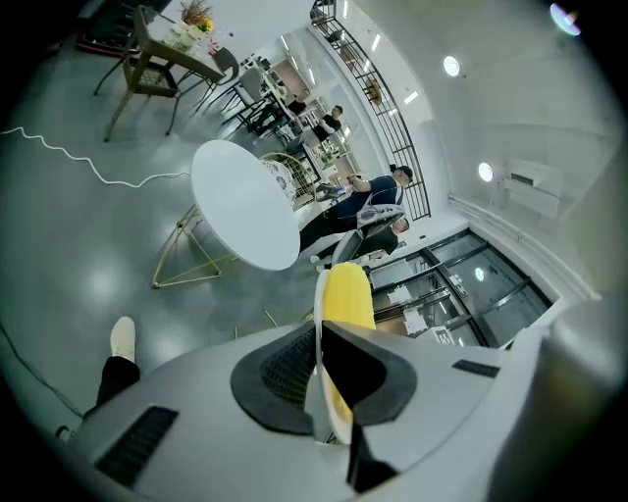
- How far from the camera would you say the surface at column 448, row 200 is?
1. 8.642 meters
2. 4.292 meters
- 2.
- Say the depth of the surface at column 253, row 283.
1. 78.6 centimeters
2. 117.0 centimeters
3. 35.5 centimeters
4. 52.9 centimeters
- 2.
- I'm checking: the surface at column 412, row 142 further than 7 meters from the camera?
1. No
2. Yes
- 1.
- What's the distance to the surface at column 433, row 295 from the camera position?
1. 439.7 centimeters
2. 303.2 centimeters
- 2.
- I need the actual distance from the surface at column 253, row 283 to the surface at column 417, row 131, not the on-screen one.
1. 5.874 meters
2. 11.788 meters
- 1.
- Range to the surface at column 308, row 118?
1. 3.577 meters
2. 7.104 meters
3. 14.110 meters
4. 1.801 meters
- 1.
